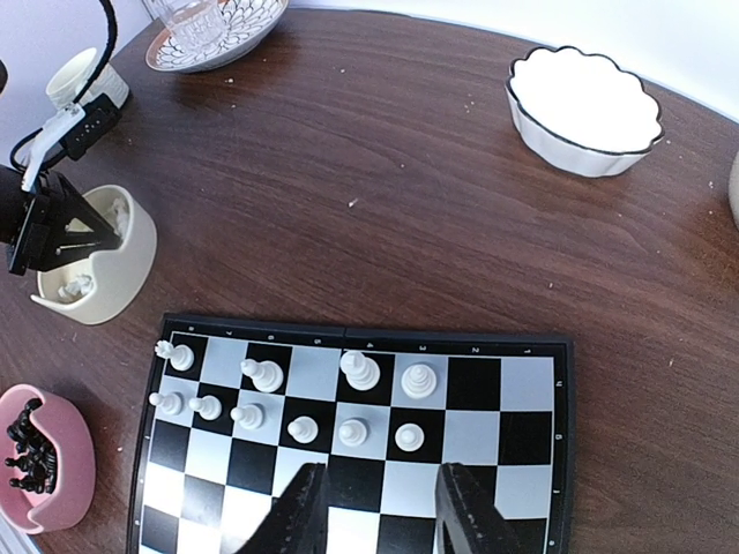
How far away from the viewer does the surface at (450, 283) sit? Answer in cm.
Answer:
Approximately 26.2 centimetres
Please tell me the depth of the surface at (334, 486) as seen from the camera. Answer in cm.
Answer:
Approximately 20.0 centimetres
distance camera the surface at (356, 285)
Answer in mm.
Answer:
Approximately 270 millimetres
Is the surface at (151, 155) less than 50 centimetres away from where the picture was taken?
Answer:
Yes
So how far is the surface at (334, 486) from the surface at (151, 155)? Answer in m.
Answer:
Approximately 0.374 metres
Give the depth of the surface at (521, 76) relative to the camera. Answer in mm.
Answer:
Approximately 289 millimetres
